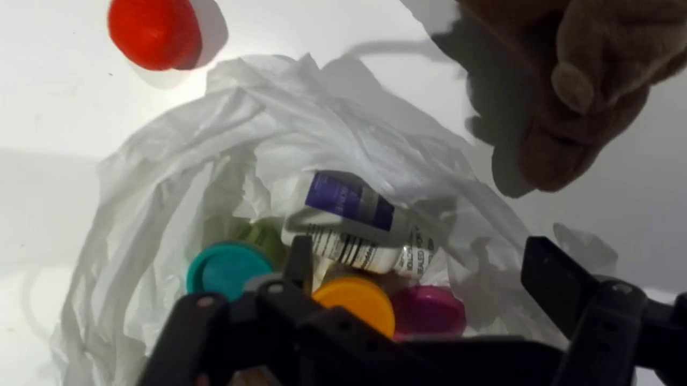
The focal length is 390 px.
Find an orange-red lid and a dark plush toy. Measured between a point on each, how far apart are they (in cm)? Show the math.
Orange-red lid: pixel (351, 292), depth ≈ 21.0 cm
Dark plush toy: pixel (599, 47), depth ≈ 15.0 cm
Offset across the image ≈ 14.3 cm
Depth offset = 21.0 - 15.0 = 6.0 cm
Distance = √(offset across the image² + depth offset²) = √(14.3² + 6.0²) = 15.5 cm
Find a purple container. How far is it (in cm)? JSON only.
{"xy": [428, 310], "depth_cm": 23.6}
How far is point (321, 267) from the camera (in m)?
0.25
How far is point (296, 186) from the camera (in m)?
0.22
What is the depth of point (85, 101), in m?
0.25
